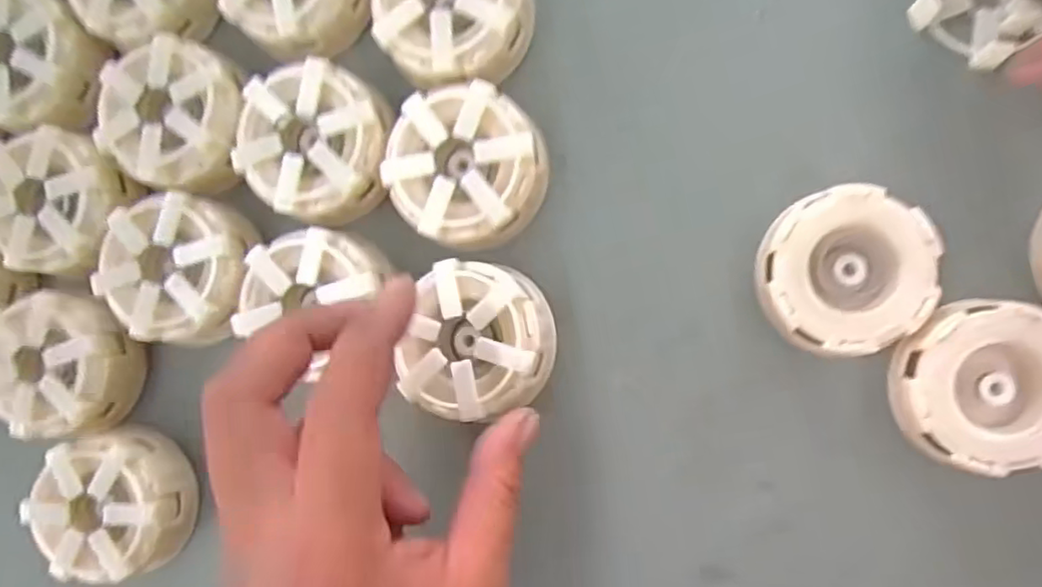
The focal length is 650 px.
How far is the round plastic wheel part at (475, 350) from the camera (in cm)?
25.5
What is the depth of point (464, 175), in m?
0.248
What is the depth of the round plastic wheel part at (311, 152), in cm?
26.9
